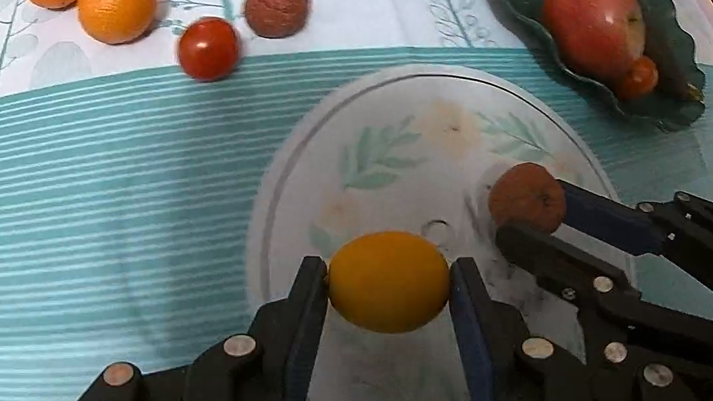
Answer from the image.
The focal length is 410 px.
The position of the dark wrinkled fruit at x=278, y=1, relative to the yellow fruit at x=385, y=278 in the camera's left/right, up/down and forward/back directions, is 1.8 inches left, 4.1 inches up and 2.4 inches forward.
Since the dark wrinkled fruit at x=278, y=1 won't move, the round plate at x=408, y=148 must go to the left in the image to meet it.
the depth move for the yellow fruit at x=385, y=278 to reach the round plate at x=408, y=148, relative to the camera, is farther
